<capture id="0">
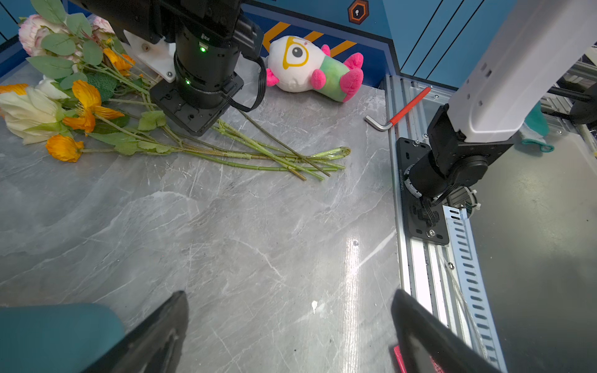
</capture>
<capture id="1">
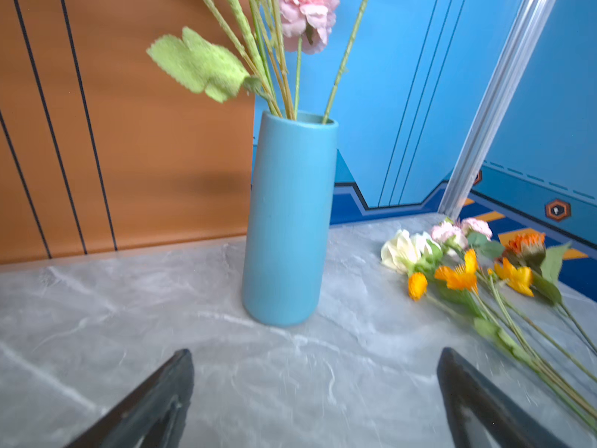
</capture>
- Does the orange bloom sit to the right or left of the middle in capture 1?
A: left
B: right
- B: right
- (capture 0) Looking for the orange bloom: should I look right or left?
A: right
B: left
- B: left
